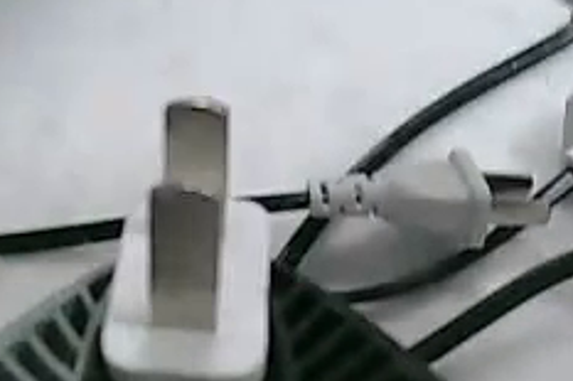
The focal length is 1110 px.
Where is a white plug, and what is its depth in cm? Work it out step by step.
Location: (185, 337)
Edges: (107, 315), (267, 342)
Size in pixels = √((267 − 107)² + (342 − 315)²) = 162 px
Real size ≈ 1.6 cm
Depth = focal length × real size / size in pixels = 1110 × 1.6 / 162 = 11.0 cm
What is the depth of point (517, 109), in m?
0.256
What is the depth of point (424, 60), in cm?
26.6
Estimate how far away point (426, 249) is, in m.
0.229
